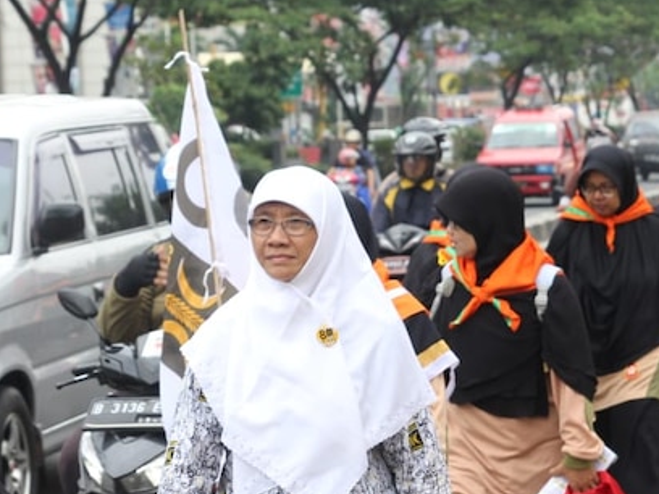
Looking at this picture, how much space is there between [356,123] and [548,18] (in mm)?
5642

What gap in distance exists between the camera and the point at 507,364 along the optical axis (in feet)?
20.4

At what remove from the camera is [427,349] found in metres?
5.45

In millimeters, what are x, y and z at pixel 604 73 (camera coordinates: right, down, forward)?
(8950, -5660, 69503)

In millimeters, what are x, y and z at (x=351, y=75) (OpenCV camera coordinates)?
(434, -3415, 42050)

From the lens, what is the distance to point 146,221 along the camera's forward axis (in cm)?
1062

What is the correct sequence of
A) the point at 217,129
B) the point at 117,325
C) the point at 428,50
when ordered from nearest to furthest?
the point at 217,129
the point at 117,325
the point at 428,50

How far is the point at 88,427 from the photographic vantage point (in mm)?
6138

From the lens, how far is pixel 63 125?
32.6 feet

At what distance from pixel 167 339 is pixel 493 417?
1038 millimetres

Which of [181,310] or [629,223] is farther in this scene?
[629,223]

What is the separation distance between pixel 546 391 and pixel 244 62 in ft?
94.5

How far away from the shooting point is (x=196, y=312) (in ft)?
19.5

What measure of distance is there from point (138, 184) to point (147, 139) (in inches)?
14.8

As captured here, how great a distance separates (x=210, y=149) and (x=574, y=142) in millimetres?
35407

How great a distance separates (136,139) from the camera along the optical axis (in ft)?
35.5

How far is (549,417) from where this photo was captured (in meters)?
6.28

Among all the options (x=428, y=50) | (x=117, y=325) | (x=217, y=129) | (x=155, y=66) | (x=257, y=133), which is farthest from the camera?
(x=428, y=50)

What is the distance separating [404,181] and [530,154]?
28279mm

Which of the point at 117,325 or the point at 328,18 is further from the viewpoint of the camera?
the point at 328,18

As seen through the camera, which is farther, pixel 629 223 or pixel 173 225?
pixel 629 223

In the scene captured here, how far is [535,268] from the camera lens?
621 centimetres

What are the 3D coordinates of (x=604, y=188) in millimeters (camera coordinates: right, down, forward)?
(987, -213, 7677)
